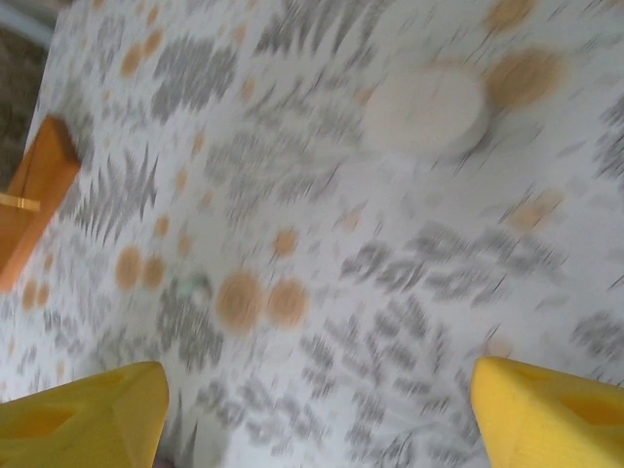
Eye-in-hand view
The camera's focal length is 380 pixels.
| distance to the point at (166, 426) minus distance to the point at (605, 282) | 0.128 m. |
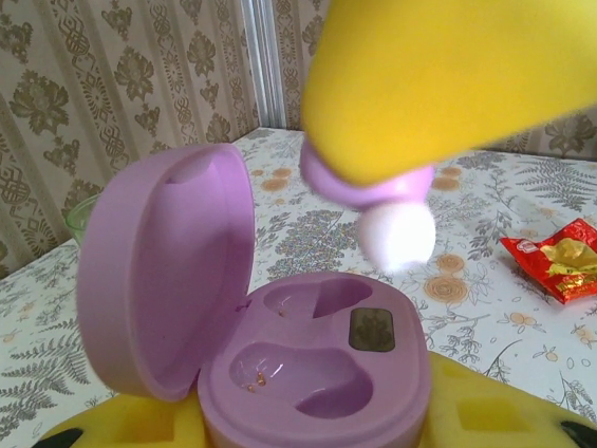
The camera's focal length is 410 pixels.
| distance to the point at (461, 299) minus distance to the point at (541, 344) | 0.052 m. |
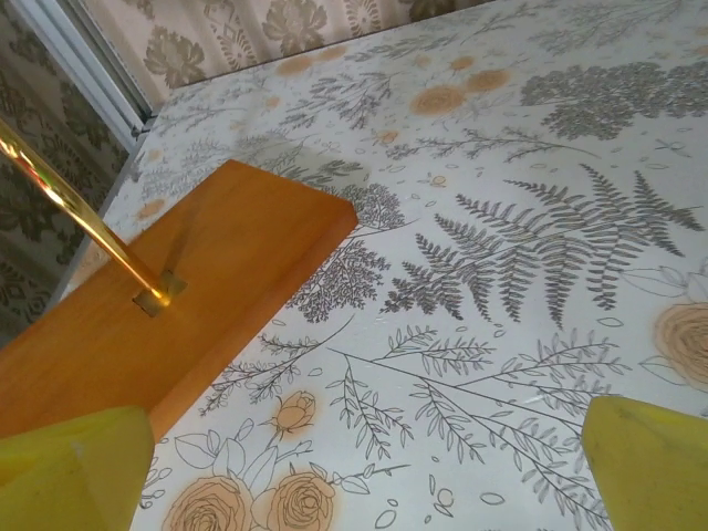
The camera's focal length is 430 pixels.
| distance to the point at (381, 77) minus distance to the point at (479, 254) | 0.149 m. |
